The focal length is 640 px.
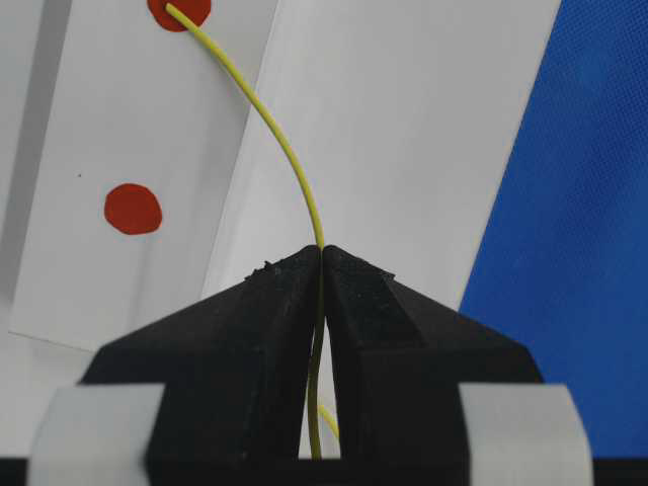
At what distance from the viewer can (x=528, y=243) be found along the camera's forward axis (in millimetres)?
232

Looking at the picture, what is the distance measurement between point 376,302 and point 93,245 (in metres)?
0.116

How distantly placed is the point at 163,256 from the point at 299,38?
79 mm

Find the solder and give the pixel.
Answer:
(295, 167)

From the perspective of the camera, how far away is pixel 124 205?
7.56 inches

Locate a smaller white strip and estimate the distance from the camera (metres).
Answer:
[133,172], 0.190 metres

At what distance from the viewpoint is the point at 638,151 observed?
0.228m

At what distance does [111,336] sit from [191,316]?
0.392ft

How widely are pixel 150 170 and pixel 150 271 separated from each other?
0.102 ft

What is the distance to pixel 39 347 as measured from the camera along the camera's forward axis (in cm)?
21.7

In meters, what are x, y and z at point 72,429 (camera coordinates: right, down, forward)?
(-0.024, 0.019, 0.065)

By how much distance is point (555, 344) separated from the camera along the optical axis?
24.2cm

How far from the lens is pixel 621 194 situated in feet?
0.758

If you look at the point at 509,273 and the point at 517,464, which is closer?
the point at 517,464

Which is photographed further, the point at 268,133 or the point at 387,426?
the point at 268,133

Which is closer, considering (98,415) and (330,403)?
(98,415)

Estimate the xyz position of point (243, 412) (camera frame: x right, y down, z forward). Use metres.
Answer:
(-0.007, 0.018, 0.066)

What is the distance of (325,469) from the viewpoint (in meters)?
0.068

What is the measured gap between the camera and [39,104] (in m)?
0.200
